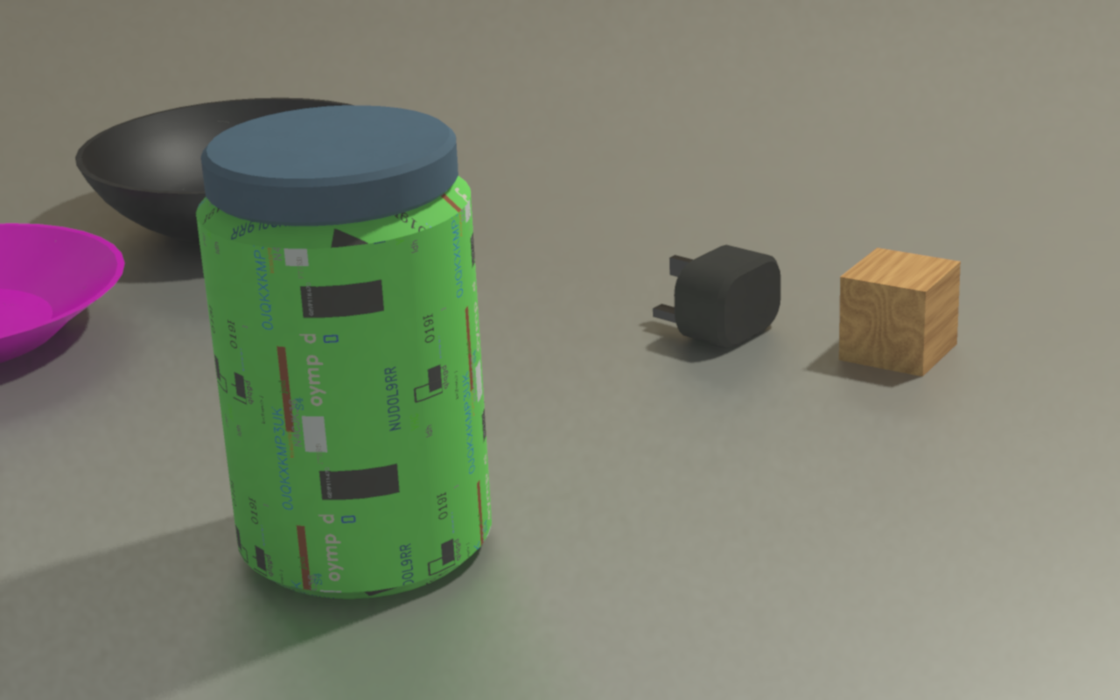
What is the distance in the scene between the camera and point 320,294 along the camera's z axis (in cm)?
58.0

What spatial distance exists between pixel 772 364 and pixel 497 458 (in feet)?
0.433

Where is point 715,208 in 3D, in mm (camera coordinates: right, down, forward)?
(77, -70, 959)

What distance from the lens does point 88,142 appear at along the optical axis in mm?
966

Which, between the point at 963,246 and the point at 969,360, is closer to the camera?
the point at 969,360

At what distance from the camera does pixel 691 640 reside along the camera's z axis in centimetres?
59.7

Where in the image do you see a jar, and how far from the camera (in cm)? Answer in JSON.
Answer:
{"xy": [346, 347], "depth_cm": 58.7}

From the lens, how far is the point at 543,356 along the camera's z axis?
801mm

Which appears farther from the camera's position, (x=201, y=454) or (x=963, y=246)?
(x=963, y=246)

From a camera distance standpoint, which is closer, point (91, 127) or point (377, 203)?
point (377, 203)

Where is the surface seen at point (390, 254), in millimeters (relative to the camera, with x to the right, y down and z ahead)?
(-51, -29, 580)

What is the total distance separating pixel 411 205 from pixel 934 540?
21.0 centimetres

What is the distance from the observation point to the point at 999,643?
588 mm

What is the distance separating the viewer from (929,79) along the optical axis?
1.153 metres

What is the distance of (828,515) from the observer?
66.6cm

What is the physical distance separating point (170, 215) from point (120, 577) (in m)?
0.289

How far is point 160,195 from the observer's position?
89.0 cm

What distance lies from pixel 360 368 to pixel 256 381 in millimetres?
34

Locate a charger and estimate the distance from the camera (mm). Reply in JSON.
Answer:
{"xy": [724, 295], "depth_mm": 784}
